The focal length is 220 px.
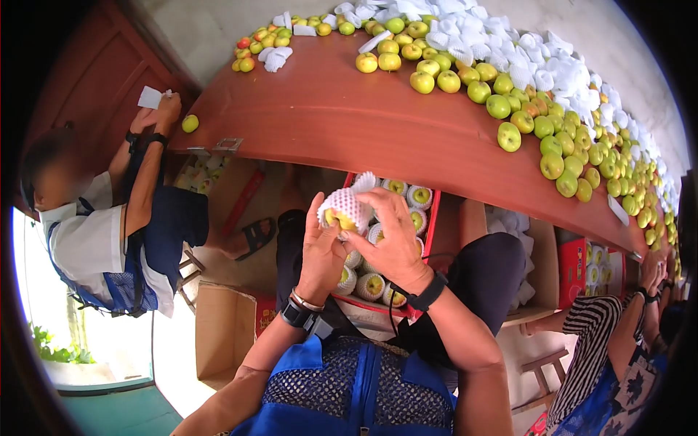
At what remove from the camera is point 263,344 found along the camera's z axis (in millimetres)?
291

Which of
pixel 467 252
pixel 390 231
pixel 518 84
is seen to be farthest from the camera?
pixel 518 84

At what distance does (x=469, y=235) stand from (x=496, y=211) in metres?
0.204

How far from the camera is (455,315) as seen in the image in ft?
0.868

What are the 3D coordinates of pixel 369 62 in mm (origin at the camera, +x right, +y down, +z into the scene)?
(37, -451, 497)

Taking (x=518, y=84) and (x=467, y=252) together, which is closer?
(x=467, y=252)

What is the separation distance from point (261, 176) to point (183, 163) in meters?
0.376

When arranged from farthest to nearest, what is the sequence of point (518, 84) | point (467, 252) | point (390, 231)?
point (518, 84) → point (467, 252) → point (390, 231)

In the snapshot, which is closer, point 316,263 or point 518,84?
point 316,263

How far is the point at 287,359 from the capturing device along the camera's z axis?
25.7 centimetres

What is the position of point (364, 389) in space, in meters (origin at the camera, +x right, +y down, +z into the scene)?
(0.011, 0.190, 0.209)

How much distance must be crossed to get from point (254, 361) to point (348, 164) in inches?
16.33

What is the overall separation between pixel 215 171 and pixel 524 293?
1.213 metres

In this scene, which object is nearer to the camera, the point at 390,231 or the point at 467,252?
the point at 390,231

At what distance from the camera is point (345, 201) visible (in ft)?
1.012

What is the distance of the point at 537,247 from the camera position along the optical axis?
1.895ft

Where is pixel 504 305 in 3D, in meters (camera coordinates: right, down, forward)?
(0.240, 0.129, 0.287)

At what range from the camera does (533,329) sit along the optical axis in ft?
1.932

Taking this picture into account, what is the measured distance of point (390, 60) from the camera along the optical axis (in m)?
0.482

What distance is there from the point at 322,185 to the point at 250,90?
48.5 centimetres

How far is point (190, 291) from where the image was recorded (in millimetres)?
845

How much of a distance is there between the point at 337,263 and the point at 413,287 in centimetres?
11.8

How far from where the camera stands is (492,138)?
43.3 centimetres
